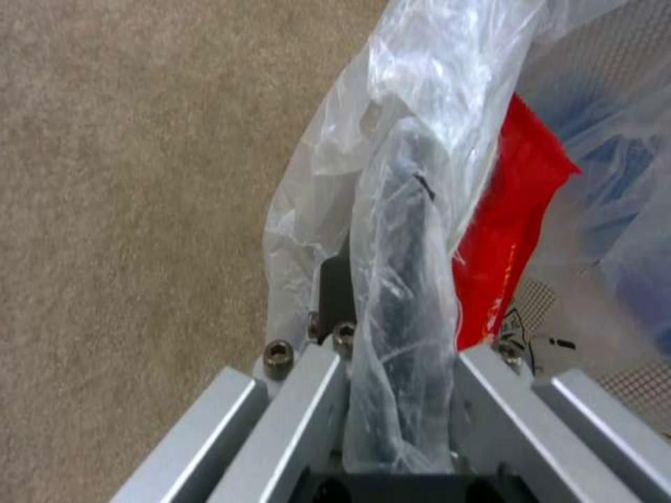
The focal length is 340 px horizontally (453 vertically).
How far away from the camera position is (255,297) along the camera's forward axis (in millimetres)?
356

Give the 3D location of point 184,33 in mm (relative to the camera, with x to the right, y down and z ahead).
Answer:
(-180, -200, 407)

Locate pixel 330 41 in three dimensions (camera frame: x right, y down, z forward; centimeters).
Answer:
(-0.6, -22.6, 48.1)

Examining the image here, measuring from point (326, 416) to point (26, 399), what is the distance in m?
0.321

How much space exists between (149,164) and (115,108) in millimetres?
59

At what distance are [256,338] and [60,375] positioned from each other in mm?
165

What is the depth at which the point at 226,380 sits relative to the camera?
0.264ft

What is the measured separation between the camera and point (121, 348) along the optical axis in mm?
307

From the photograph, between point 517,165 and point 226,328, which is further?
point 226,328

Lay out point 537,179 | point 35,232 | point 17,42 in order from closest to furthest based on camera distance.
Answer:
point 537,179, point 35,232, point 17,42

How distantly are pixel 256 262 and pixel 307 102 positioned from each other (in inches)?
6.95

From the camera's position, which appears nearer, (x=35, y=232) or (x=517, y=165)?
(x=517, y=165)

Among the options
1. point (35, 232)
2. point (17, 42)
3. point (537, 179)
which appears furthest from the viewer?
point (17, 42)

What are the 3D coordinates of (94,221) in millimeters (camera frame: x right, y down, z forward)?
(-230, -24, 325)

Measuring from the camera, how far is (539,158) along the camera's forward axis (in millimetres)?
159

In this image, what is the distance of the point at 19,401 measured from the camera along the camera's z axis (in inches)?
10.79

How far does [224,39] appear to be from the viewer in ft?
1.391

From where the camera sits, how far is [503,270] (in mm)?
182

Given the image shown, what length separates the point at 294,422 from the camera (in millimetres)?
70

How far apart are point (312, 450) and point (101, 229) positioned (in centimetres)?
33.6

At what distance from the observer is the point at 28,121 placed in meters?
0.326

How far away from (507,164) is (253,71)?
349 millimetres
